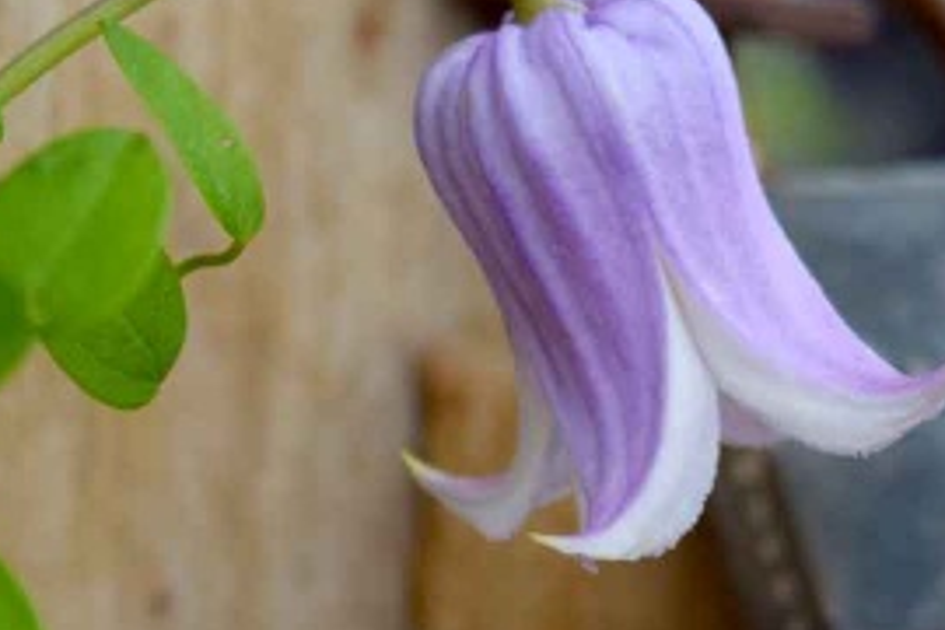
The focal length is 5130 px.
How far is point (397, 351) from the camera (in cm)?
47.0
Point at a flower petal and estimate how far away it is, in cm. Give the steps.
Position in the image: (558, 250)
Edge pixels: (488, 40), (635, 502)
Span in pixels = sqrt((635 - 488)^2 + (502 - 40)^2) = 485 px
Physical span: about 3.6 cm
Distance = focal length * physical span / span in pixels = 5130 * 3.6 / 485 = 38.1 cm
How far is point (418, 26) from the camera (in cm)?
46.6
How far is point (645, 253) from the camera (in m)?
0.376
